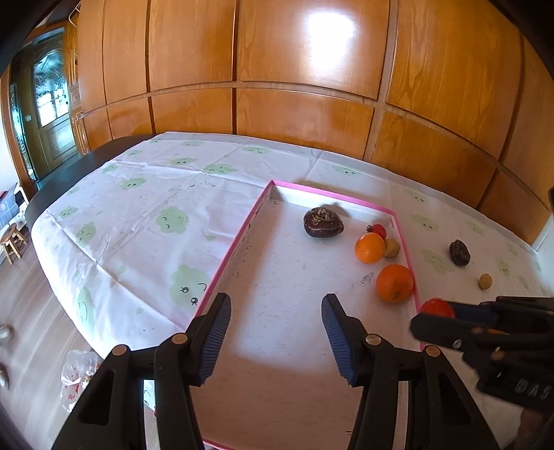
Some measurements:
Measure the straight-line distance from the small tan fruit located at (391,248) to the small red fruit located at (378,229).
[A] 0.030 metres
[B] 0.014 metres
A
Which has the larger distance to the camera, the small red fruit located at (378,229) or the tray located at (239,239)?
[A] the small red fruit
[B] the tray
A
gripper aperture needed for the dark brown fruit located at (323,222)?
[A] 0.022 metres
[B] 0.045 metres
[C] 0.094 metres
B
